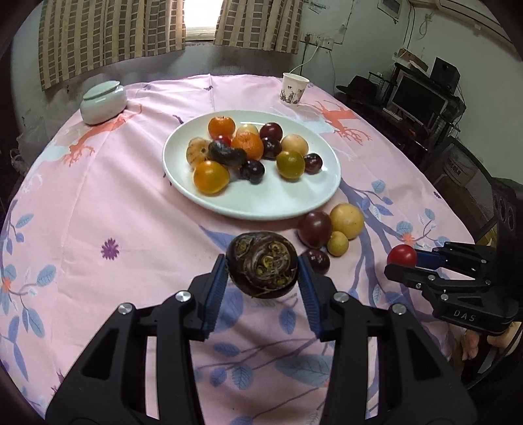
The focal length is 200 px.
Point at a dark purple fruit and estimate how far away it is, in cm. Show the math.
Position in the image: (262, 260)
Endpoints: (227, 264), (297, 264)
Size in pixels = 297 - 227 = 70 px
Physical size ~ 4.0 cm
Depth = focal length * physical size / size in pixels = 200 * 4.0 / 70 = 11.4 cm
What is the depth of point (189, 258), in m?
0.19
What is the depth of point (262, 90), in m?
0.54
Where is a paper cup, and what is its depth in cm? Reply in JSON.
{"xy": [293, 84], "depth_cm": 43.7}
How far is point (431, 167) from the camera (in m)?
0.65
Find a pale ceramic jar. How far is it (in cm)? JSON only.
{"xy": [106, 99], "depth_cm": 31.7}
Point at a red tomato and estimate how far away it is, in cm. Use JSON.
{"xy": [402, 254], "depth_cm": 15.0}
